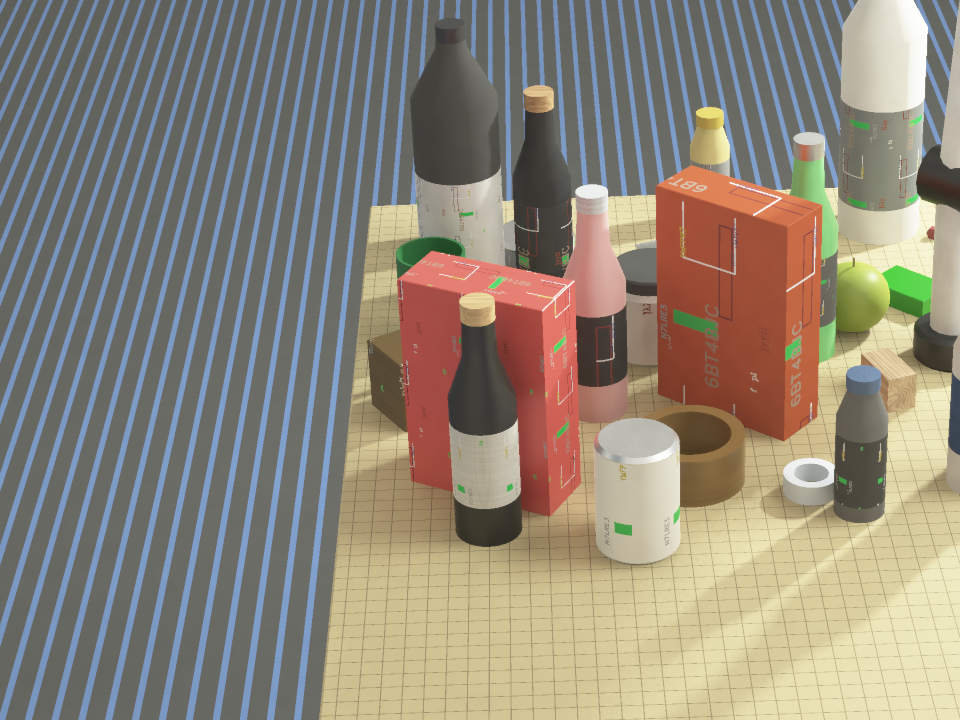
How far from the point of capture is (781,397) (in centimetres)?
227.1

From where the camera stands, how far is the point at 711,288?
2.274m

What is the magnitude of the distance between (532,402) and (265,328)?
80.35 inches

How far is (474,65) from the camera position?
7.964 feet

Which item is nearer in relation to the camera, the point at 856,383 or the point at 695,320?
the point at 856,383

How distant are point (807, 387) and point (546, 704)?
0.490 metres

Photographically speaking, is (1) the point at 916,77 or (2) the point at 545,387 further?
(1) the point at 916,77

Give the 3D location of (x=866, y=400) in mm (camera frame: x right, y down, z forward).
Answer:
(335, 35, 2114)

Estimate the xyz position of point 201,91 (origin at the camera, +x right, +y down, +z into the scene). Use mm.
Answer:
(-577, -556, 5057)

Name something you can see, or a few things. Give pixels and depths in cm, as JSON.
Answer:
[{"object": "bottle", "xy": [542, 192], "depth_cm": 248.2}]

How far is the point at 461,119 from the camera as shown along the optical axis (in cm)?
241.9

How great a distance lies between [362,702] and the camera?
6.473ft

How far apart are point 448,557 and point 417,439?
0.135 metres

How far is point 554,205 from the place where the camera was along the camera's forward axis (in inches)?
98.11

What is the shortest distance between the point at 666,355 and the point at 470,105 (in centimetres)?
31.9

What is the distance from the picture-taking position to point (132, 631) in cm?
339.0

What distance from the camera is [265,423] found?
12.689ft

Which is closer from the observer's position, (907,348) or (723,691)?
(723,691)
